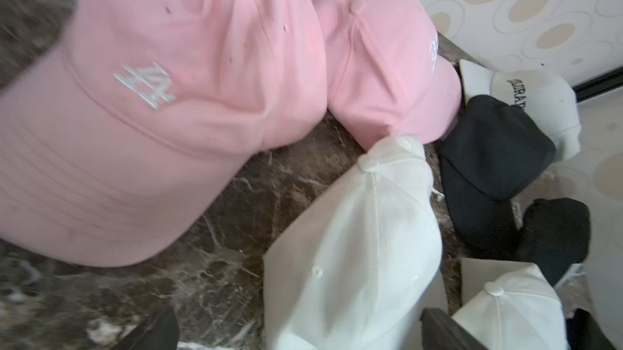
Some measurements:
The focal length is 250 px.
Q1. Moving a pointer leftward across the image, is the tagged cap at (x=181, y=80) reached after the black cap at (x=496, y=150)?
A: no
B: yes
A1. B

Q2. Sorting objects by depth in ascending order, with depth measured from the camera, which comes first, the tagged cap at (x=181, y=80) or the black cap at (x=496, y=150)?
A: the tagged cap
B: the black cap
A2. A

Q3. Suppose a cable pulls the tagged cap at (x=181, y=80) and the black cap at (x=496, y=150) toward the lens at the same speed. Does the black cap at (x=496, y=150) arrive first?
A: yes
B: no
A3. B

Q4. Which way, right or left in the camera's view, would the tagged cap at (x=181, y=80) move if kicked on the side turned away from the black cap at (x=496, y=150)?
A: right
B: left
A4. A

